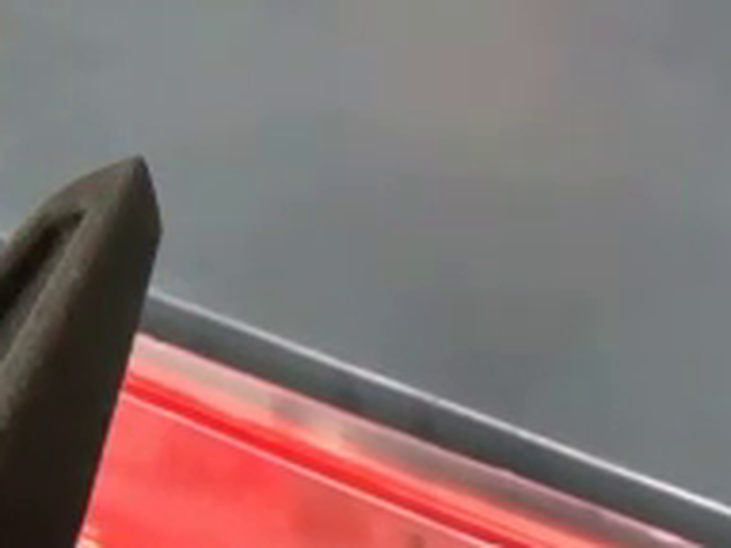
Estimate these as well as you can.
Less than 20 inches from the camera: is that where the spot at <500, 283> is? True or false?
True.
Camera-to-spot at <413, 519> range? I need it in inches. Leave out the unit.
8.3
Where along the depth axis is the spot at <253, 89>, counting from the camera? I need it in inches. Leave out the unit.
10.3
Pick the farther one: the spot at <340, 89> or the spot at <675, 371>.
spot at <340, 89>
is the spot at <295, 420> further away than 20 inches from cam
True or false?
False.
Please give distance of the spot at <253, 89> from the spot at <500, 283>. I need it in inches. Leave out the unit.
2.8
